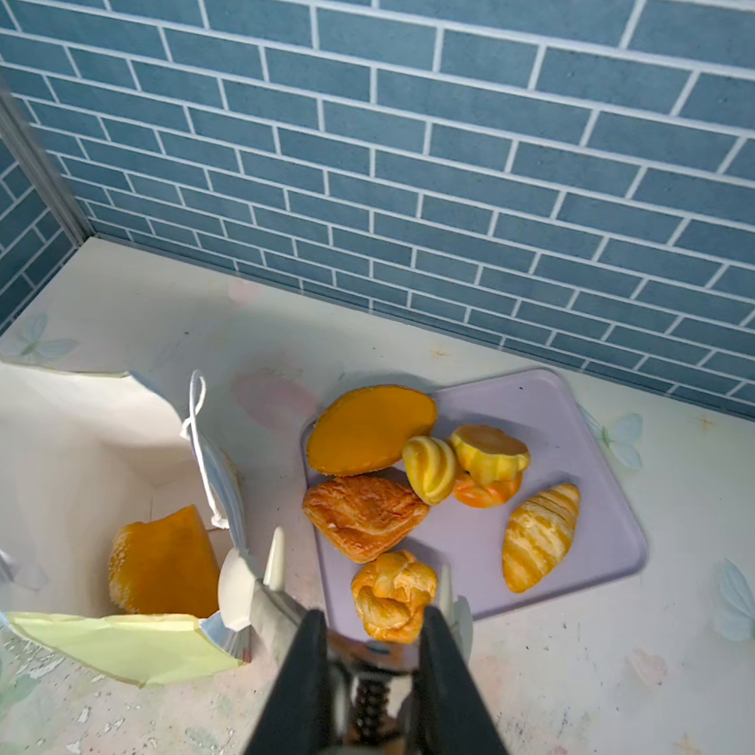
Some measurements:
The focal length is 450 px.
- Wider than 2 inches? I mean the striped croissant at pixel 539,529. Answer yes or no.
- Yes
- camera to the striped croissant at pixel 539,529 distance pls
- From the viewpoint of this photo, the striped croissant at pixel 539,529 is 20.0 inches away.
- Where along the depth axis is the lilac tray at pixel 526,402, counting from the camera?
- Along the camera's viewing axis, the lilac tray at pixel 526,402 is 25.3 inches out.
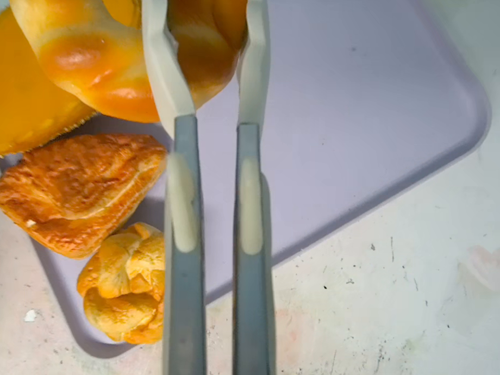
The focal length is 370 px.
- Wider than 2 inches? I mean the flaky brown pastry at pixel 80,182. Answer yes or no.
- Yes
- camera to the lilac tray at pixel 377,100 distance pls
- From the viewpoint of this photo, the lilac tray at pixel 377,100 is 12.0 inches away.
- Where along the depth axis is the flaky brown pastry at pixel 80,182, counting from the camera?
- Along the camera's viewing axis, the flaky brown pastry at pixel 80,182 is 10.9 inches out.
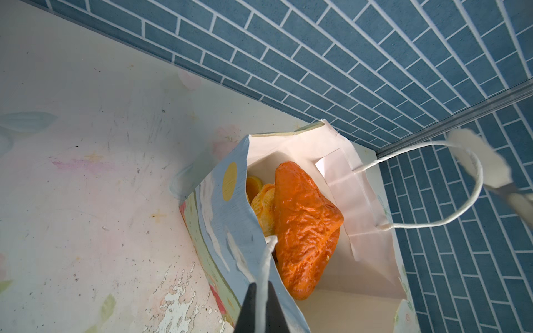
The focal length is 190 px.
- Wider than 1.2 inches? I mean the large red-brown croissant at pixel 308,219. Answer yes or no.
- Yes
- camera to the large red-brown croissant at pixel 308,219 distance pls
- From the viewpoint of this photo, the large red-brown croissant at pixel 308,219 is 7.5 inches away.
